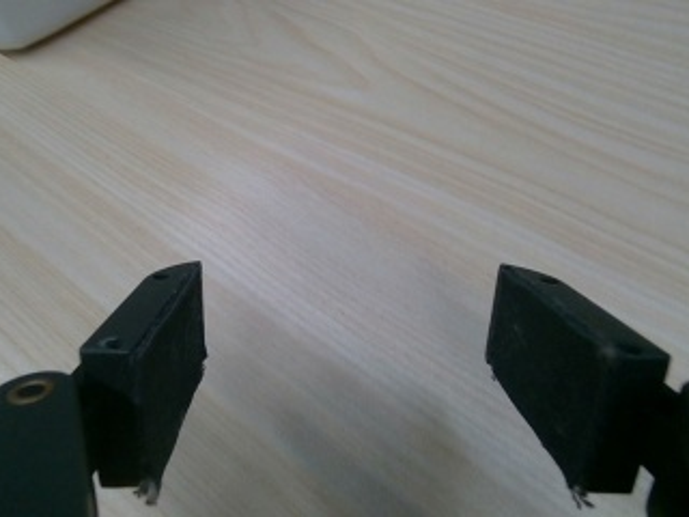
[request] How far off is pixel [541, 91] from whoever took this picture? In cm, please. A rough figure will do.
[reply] 19
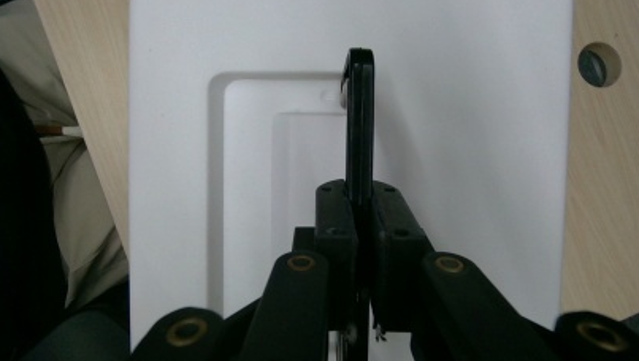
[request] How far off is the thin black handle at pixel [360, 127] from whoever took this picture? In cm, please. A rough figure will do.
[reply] 9
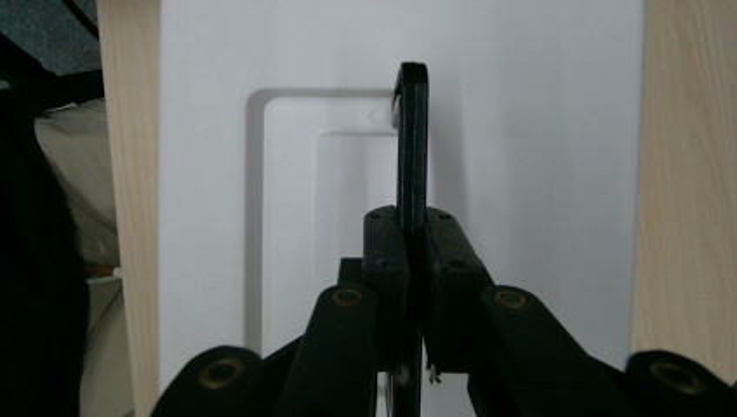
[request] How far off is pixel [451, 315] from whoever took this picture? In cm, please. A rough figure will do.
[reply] 8
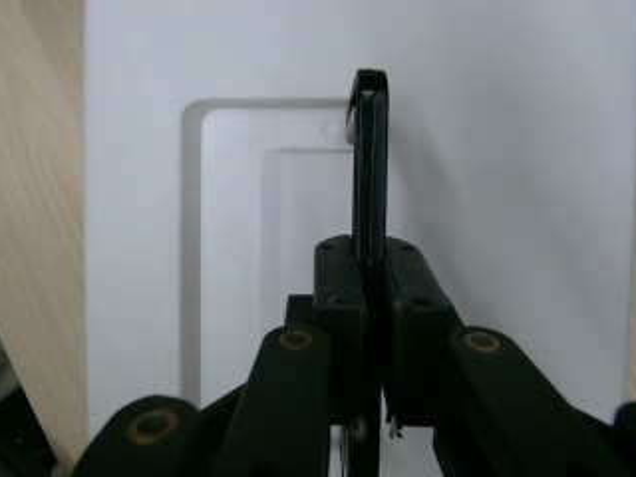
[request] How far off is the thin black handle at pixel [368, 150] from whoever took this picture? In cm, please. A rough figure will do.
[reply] 9
